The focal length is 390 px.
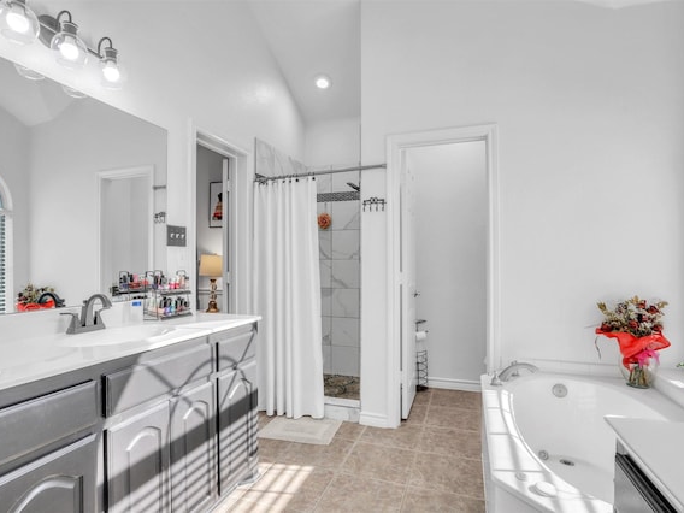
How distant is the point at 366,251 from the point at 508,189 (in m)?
1.08

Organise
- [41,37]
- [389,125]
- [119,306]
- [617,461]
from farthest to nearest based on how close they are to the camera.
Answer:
1. [389,125]
2. [119,306]
3. [41,37]
4. [617,461]

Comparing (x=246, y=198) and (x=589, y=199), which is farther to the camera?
(x=246, y=198)

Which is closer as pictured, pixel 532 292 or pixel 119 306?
pixel 119 306

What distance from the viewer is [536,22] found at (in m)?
2.66

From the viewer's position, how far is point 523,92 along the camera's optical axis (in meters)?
2.68

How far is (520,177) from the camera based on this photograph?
2673 mm

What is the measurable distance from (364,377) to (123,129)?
228 centimetres

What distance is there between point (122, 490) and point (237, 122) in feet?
8.22

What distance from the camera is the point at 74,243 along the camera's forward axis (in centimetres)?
177

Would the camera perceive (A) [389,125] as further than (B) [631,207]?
Yes

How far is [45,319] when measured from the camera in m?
1.64

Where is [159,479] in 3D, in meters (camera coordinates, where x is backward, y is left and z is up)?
(-1.51, 0.72, -0.88)

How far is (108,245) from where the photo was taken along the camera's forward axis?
1.95 metres

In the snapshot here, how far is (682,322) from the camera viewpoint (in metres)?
2.42

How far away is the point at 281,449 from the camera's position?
101 inches

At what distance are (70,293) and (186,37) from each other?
174cm

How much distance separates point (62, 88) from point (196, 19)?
1.22 meters

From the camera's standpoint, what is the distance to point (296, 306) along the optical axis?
305 centimetres

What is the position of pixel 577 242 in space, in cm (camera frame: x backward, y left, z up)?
(-257, -154, 9)

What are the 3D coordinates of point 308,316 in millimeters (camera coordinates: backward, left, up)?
(-3079, 266, -473)

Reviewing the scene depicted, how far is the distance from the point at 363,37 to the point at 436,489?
3.14 meters

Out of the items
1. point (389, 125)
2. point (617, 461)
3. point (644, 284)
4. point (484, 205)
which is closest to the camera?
point (617, 461)
